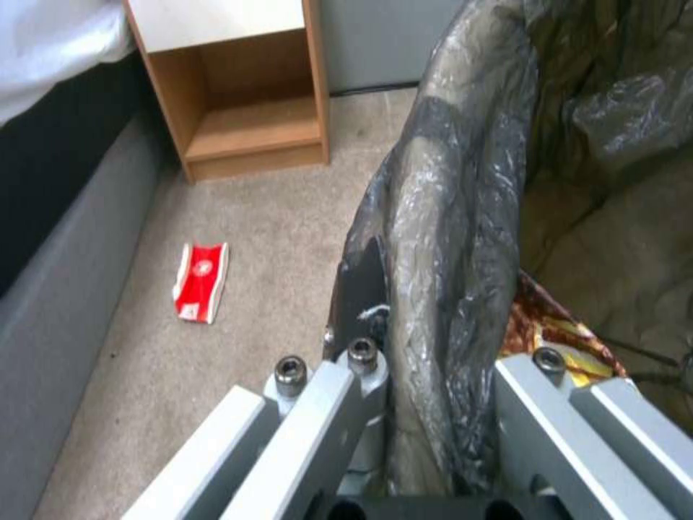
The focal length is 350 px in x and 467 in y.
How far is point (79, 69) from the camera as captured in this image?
614 mm

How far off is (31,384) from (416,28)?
1095 millimetres

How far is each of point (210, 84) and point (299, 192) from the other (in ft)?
1.580

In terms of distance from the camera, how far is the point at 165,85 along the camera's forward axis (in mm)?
856

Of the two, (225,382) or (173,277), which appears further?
(173,277)

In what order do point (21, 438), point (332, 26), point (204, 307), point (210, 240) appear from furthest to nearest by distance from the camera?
point (332, 26), point (210, 240), point (204, 307), point (21, 438)

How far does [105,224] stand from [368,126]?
691mm

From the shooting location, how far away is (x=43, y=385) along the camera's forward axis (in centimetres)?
54.7

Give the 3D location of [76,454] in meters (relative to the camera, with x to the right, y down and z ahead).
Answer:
(-0.443, 0.235, 0.574)

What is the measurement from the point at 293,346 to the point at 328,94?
75.1 centimetres

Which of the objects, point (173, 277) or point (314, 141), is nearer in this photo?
point (173, 277)

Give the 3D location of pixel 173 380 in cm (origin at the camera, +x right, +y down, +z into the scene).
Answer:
(-31.0, 15.7, 63.3)

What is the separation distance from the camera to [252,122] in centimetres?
99.8

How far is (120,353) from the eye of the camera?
679 mm

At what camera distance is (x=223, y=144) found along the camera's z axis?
94.8 cm

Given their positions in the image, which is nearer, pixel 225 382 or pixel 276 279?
pixel 225 382

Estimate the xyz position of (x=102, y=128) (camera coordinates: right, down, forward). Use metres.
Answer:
(-0.509, -0.213, 0.729)

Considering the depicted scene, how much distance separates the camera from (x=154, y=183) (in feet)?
3.091

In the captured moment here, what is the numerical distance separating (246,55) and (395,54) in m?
0.466

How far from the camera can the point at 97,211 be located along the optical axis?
0.692 metres

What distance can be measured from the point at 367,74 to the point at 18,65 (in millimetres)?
865

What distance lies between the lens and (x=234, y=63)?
1104mm

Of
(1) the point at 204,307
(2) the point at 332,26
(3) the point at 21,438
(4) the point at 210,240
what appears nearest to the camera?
(3) the point at 21,438
